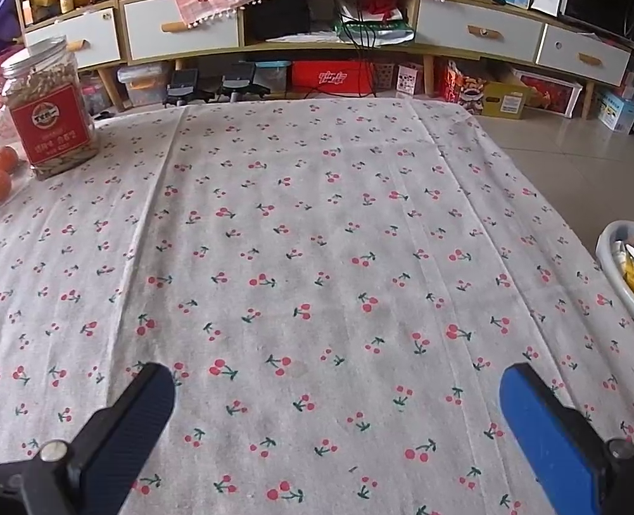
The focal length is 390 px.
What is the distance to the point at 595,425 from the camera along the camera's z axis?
0.193 metres

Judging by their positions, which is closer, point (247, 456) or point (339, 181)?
point (247, 456)

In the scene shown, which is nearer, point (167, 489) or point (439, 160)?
point (167, 489)

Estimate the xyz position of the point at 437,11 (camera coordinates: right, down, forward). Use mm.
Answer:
(374, -782, 1016)

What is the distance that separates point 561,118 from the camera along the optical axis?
4.239 ft

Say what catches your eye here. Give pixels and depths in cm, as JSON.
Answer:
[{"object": "cherry tablecloth", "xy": [289, 240], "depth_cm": 31.5}]

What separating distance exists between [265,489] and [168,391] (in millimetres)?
118

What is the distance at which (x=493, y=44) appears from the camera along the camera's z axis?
109.1 centimetres

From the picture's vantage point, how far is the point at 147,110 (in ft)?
3.846

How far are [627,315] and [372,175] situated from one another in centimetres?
28.1

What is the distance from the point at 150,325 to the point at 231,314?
2.32 inches

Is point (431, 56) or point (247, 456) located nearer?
point (247, 456)

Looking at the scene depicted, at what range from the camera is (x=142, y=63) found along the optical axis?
107.6 cm

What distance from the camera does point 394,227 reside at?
327 mm

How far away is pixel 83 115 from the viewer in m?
0.365

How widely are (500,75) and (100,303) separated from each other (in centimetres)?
155.7

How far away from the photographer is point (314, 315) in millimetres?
265

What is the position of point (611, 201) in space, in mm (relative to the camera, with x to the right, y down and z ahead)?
(886, -172, 923)
